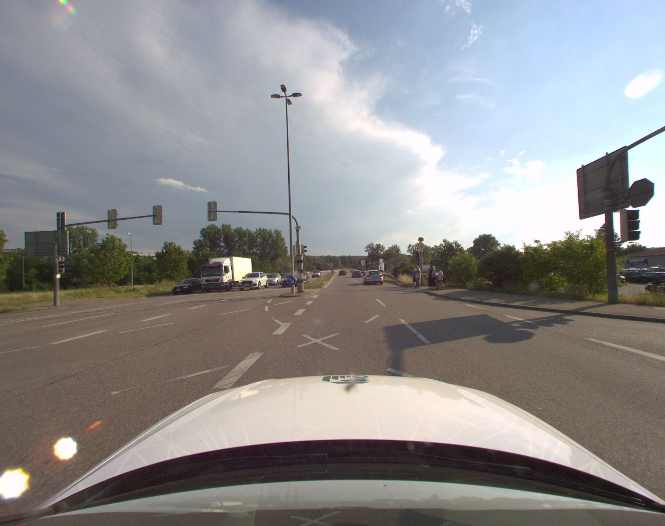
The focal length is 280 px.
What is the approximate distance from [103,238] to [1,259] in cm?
1475

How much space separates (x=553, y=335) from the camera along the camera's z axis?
238 inches

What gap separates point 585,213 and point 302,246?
48.4 ft

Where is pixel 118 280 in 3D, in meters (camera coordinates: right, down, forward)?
(-32.03, 2.58, 43.33)

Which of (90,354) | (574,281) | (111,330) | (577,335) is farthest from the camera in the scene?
(574,281)

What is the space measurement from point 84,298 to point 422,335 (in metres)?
28.8

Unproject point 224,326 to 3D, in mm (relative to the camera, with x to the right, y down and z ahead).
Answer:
(-2950, 1730, 7804)

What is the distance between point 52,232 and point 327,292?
64.1 ft

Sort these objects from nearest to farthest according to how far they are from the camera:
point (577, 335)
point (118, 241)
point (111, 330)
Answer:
1. point (577, 335)
2. point (111, 330)
3. point (118, 241)

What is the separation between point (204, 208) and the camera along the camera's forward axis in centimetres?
1876

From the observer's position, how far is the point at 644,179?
30.0 ft

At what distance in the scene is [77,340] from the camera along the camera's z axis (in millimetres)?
7076

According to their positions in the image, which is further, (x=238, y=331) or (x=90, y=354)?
(x=238, y=331)

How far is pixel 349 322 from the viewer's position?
810 cm

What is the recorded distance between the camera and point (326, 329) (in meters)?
7.29

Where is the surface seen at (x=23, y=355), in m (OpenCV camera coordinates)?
(-6.13, 1.83, 5.79)

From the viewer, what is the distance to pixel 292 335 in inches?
260

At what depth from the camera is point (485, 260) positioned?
15.6 metres

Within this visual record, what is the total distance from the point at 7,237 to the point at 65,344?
1410 inches

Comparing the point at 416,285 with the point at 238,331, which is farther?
the point at 416,285

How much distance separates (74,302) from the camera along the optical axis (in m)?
21.7

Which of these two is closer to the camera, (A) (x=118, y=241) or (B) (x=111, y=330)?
(B) (x=111, y=330)

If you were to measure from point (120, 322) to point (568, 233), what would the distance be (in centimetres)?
1969
